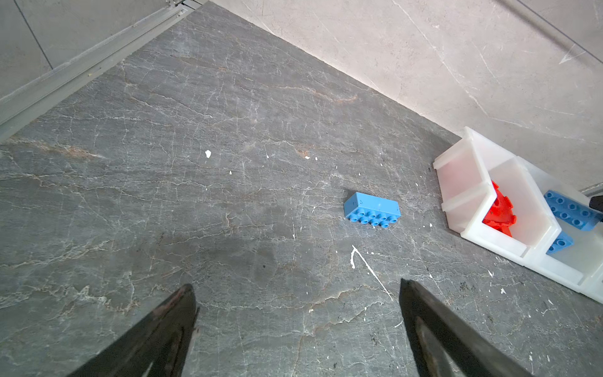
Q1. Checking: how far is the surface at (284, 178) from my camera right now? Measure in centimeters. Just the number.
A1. 27.0

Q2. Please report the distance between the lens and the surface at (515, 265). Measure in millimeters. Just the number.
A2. 352

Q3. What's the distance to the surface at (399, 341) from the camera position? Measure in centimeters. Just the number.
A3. 21.8

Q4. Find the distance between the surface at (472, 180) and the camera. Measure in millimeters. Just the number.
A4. 320

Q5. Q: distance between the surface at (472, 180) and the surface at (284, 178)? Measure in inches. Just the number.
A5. 11.2

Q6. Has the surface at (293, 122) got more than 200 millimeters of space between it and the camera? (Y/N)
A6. Y

